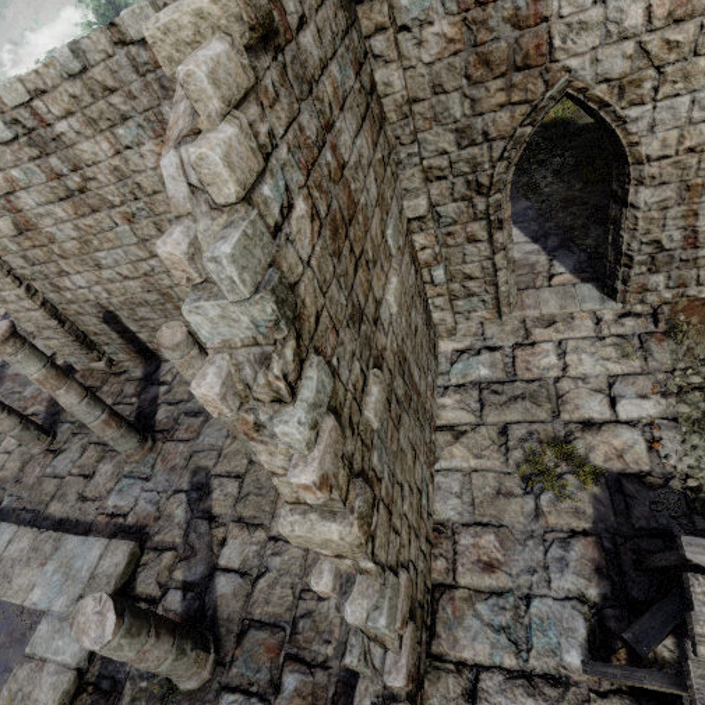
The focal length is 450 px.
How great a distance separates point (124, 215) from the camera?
8.65 m

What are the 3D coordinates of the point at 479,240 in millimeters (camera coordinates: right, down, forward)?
(2138, -1907, 7563)

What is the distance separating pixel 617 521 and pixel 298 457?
4924 mm

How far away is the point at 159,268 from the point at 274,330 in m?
7.67

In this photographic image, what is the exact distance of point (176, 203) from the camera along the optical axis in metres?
3.09

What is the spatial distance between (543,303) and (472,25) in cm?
503

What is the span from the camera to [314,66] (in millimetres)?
3968

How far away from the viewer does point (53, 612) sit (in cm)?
769

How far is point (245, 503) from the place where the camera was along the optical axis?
324 inches

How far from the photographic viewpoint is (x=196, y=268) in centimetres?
309

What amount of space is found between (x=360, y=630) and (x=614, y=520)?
363cm

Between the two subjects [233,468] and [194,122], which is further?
[233,468]

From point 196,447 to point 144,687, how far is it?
4126 mm

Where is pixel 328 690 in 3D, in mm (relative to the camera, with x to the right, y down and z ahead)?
(-320, 4340, 5966)

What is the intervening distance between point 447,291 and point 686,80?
13.8 ft

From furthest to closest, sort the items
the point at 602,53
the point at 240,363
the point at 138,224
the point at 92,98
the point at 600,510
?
the point at 138,224, the point at 92,98, the point at 600,510, the point at 602,53, the point at 240,363

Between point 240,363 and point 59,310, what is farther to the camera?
point 59,310

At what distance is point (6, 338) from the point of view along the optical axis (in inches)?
292

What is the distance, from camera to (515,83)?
569 cm

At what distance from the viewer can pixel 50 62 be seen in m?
6.60

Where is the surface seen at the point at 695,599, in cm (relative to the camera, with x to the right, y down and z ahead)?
(333, 239, 458)

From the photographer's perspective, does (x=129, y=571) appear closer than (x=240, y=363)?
No

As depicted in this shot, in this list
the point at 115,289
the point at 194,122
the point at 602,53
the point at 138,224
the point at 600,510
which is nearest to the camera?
the point at 194,122
